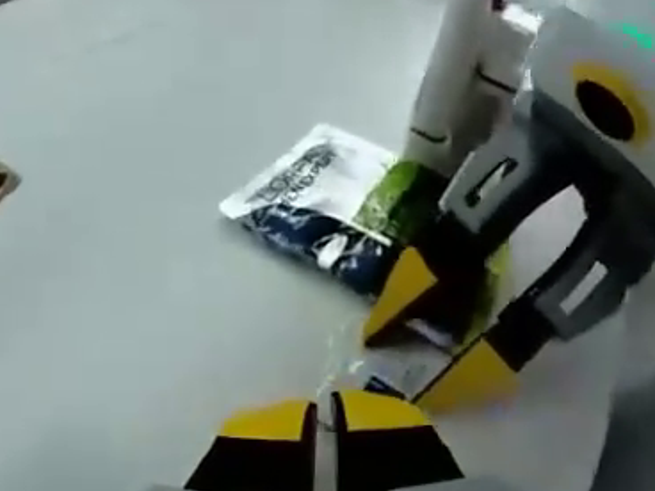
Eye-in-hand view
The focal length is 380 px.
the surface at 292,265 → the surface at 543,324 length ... 0.12 meters.
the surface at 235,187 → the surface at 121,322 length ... 0.11 meters.
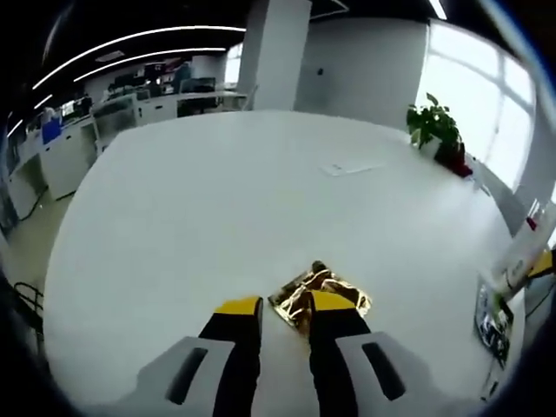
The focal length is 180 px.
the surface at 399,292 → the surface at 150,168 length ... 0.37 meters.
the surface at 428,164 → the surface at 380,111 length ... 2.07 meters.
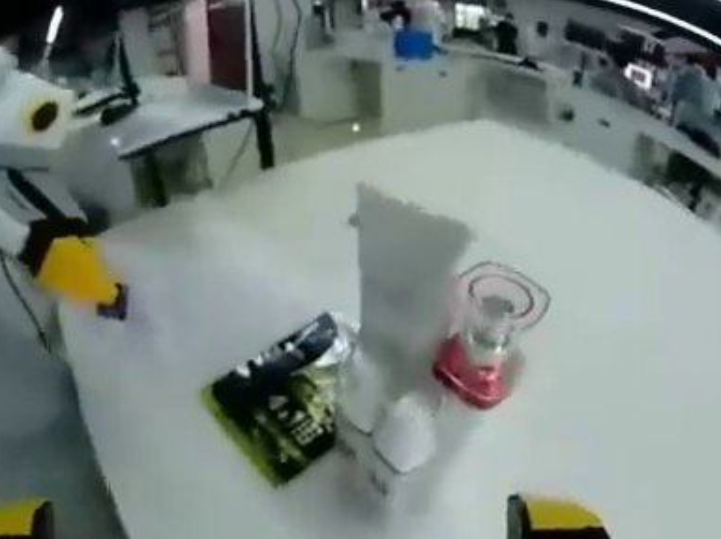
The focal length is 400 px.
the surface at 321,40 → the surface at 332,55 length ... 0.73 meters.
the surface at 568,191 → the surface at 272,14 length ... 4.24 meters.
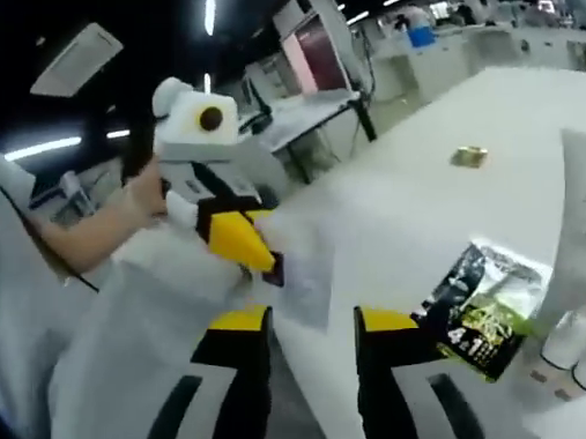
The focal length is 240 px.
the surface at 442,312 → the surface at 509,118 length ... 0.47 meters.
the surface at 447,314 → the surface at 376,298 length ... 0.09 meters.
